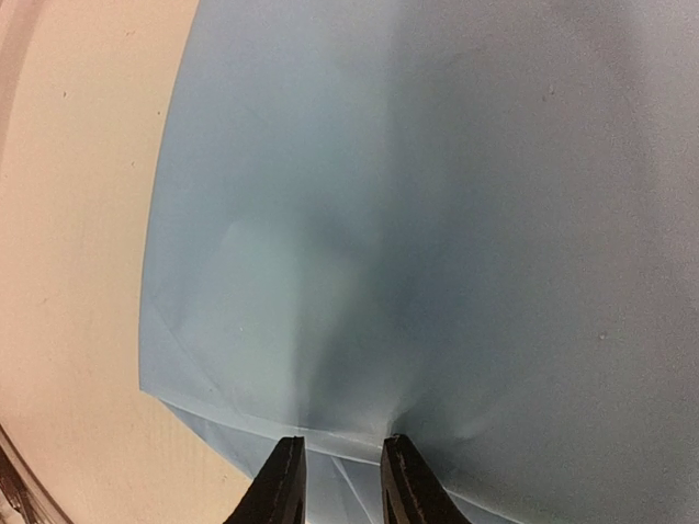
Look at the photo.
Query: How far into the scene is the paper at (438, 218), counting from the camera? Use inches. Just the number.
Result: 3.3
Query: Measure the straight-line distance from the paper at (438, 218) to the surface at (173, 40). Use inches. Just the number.
Result: 4.5
Query: From where this photo was taken, how far away is the surface at (71, 302)? Use inches. Just the number.
Result: 5.8
Query: What is the distance between the surface at (385, 151) and the surface at (71, 302), measured point to point? Use inches. Just the number.
Result: 6.3
Query: Distance of the surface at (592, 353) from the lens? Use inches. Just the number.
Result: 2.9
